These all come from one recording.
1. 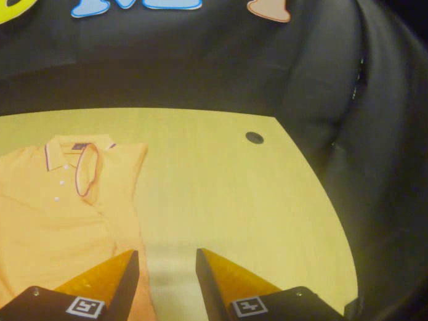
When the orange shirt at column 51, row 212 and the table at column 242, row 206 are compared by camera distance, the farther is the table.
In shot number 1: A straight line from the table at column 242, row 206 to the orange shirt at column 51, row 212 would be 35.5 centimetres long.
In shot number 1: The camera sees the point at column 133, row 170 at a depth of 37.3 centimetres.
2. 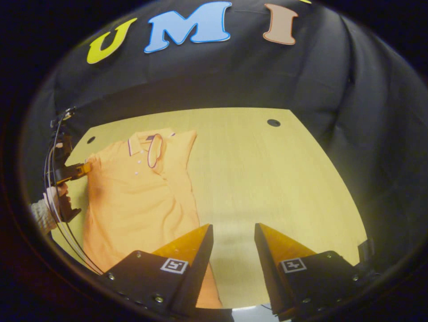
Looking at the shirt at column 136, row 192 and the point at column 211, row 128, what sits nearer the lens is the shirt at column 136, row 192.
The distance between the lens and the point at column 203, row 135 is 48.1 centimetres.
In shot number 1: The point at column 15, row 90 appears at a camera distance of 37.3 centimetres.
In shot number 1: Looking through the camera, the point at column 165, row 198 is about 34.3 centimetres away.
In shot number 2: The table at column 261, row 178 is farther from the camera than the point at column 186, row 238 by 22.0 centimetres.
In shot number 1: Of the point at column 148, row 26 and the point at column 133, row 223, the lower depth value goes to the point at column 133, row 223.
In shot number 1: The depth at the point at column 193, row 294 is 21.7 centimetres.
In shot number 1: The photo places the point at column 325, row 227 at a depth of 35.8 centimetres.
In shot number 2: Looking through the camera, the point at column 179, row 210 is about 27.7 centimetres away.
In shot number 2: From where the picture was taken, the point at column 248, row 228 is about 24.3 centimetres away.
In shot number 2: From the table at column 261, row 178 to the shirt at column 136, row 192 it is 31.4 centimetres.
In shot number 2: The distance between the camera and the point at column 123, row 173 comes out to 36.0 centimetres.
